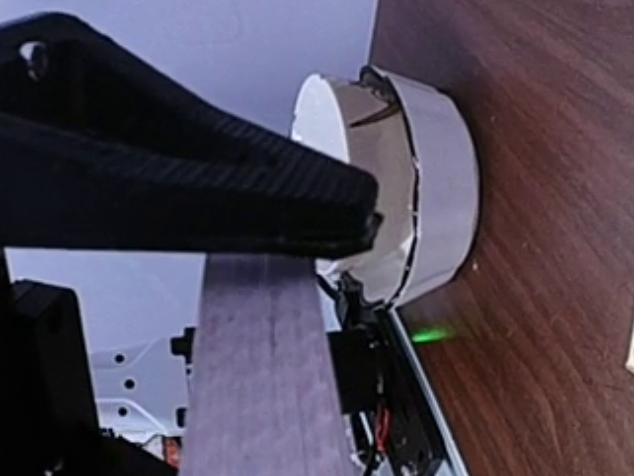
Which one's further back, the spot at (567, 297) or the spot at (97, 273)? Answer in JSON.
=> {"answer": "spot at (97, 273)"}
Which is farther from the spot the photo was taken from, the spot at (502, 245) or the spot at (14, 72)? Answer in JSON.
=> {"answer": "spot at (502, 245)"}
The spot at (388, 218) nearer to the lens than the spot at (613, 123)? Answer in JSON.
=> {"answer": false}
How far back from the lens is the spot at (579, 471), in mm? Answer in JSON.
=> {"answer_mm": 274}
